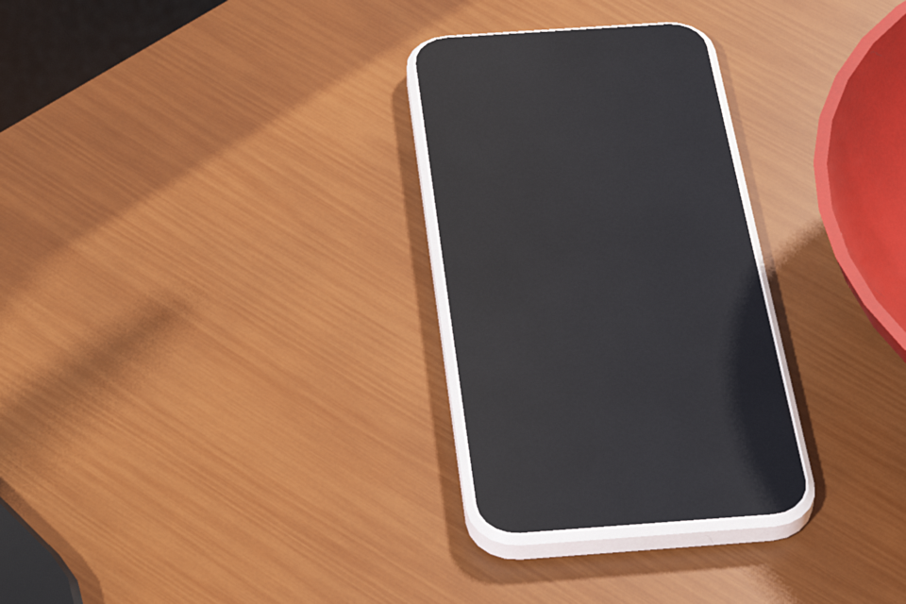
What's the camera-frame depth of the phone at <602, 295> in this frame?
0.718 m.
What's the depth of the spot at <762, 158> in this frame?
0.759 m.
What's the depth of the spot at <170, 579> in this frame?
0.673 m.
